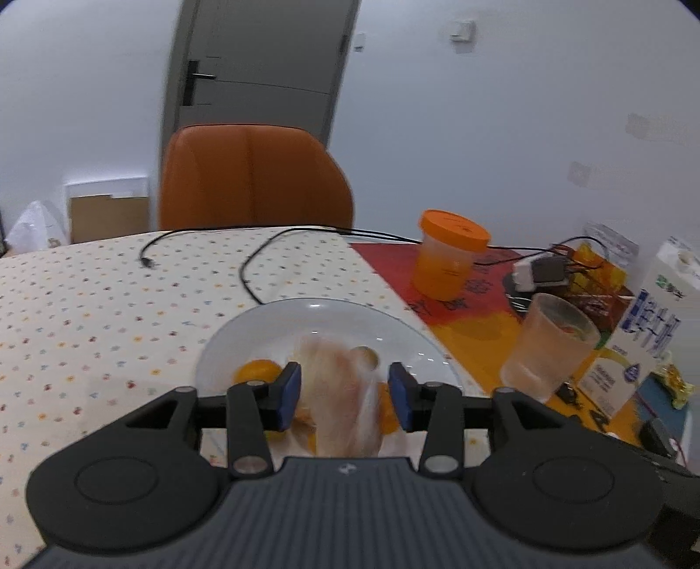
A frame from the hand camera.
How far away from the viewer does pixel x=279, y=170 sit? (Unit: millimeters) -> Looks like 678 mm.
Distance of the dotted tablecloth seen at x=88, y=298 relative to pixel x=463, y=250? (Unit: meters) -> About 0.466 m.
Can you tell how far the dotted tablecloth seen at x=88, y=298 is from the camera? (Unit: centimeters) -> 28.6 cm from the camera.
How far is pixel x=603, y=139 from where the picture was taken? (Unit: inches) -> Its depth is about 19.7 in.
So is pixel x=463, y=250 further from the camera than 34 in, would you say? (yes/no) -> no
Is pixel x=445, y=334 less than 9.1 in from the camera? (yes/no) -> no
